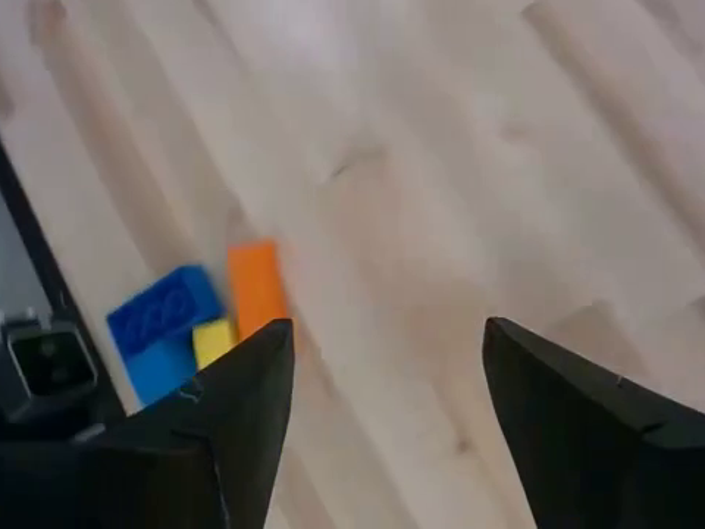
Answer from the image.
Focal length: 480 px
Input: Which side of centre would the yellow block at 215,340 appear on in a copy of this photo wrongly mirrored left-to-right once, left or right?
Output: Right.
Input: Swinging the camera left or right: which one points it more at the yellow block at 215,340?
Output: Left.
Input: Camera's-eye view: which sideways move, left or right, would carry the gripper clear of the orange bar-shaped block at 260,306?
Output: Right.
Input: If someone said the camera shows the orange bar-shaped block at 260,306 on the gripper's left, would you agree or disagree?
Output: Agree.
